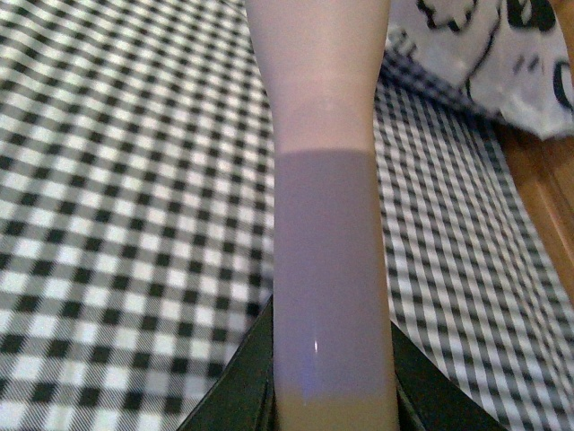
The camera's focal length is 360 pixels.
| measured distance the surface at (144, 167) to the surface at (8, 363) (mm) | 140 |
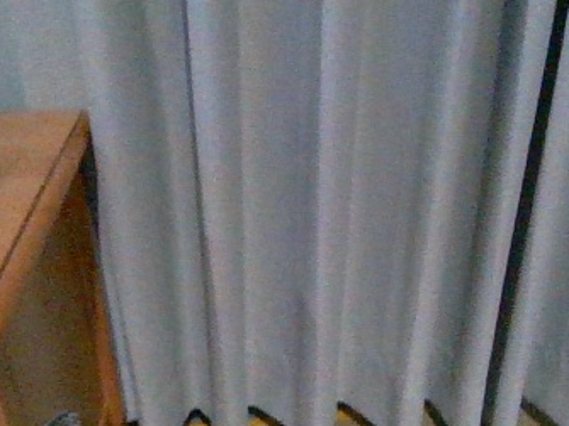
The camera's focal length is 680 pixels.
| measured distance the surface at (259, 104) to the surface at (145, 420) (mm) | 452 |
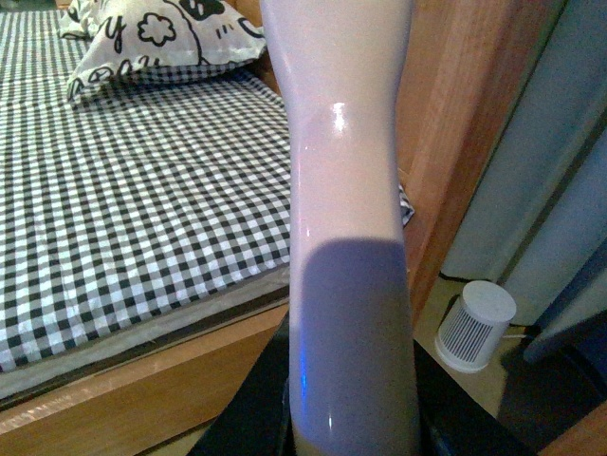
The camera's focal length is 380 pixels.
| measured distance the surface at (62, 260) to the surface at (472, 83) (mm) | 479 |
